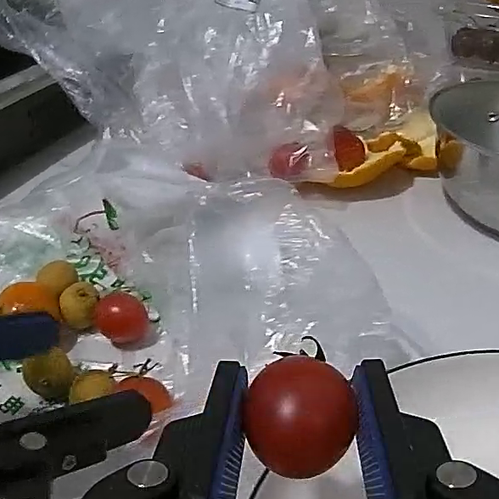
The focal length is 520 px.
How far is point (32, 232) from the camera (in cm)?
31.8
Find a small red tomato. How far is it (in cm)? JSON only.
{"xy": [120, 316], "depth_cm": 24.9}
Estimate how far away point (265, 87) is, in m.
0.36
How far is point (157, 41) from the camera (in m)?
0.35
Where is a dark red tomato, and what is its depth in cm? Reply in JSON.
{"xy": [299, 416], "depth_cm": 10.3}
